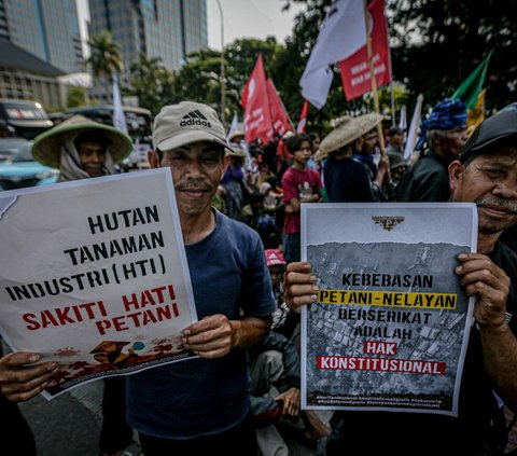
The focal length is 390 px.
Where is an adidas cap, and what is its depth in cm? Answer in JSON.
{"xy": [186, 126], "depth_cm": 97.4}
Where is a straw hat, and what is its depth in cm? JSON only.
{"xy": [69, 132], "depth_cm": 157.5}
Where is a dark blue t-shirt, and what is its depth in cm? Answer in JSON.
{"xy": [199, 377], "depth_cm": 96.7}
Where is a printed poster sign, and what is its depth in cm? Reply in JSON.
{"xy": [386, 306], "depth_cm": 79.8}
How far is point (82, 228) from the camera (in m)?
0.73
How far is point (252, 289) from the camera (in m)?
1.01
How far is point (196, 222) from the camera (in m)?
0.98
